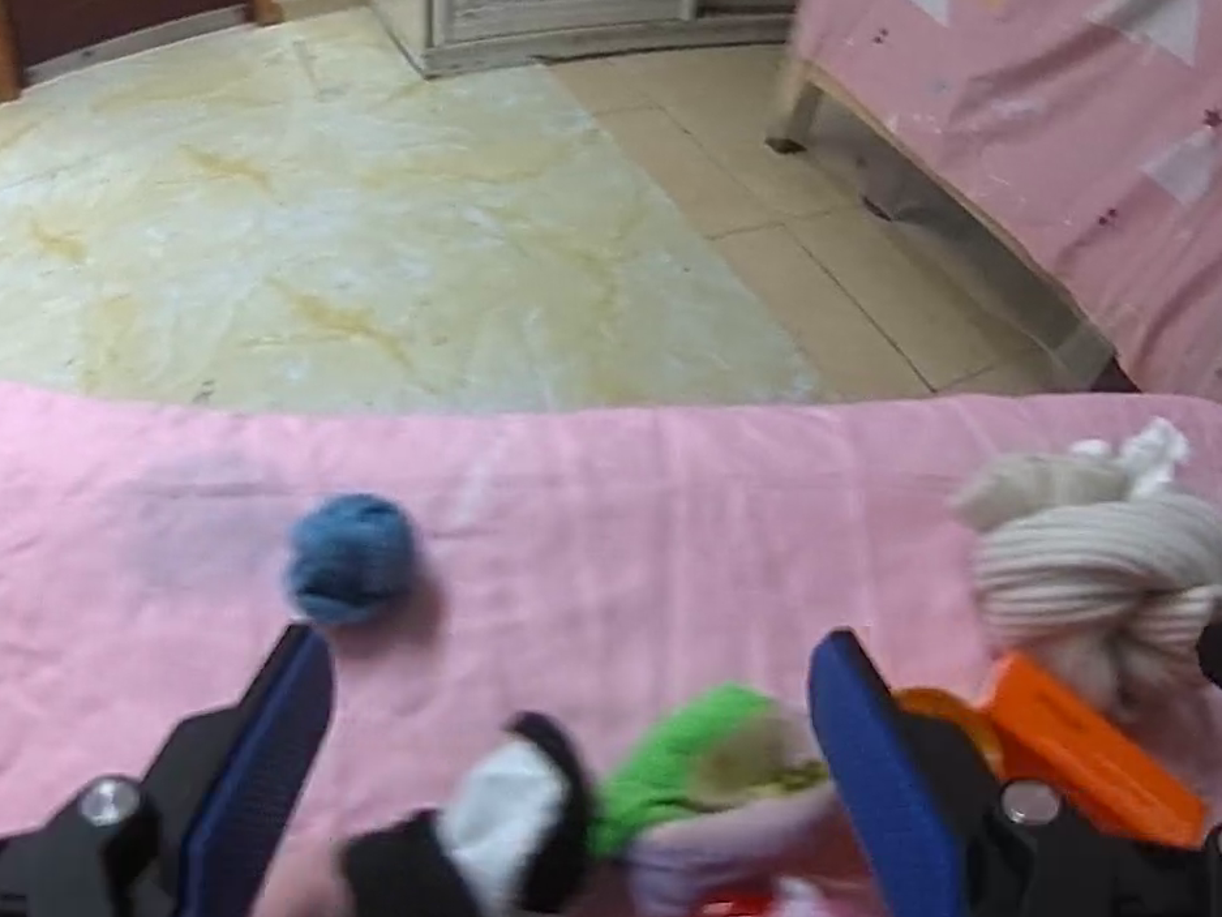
After spinning the image half a turn, is the blue cloth ball on the left-hand side? Answer: no
For a narrow frame that holds only half the photo, left or right, which half should go in so the blue cloth ball is included? Answer: left
Which side of the green-and-pink sock at column 700, row 759, left or right from the camera's view, is nearer to the black-and-white sock roll for a hand to reach in? Answer: left
If this image were projected onto a thin screen and watched from in front of the screen, would the black-and-white sock roll appear to the left or right of the green-and-pink sock at column 700, row 759? Answer: left
Treated as a south-up map, would the blue cloth ball lie to the south of the green-and-pink sock at column 700, row 759? Answer: yes
